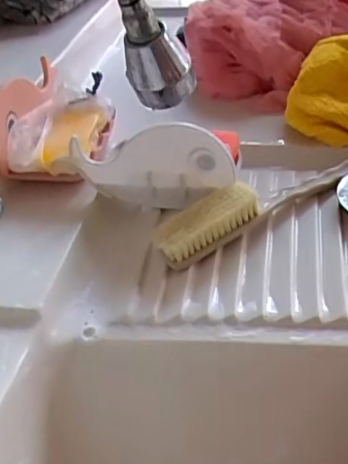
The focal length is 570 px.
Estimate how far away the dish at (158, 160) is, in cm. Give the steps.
Opposite edges: (56, 165), (237, 165)
True size ≈ 15.9 cm
Size in pixels = 237 − 56 = 181 px
Distance = focal length × true size / size in pixels = 570 × 15.9 / 181 = 50.1 cm
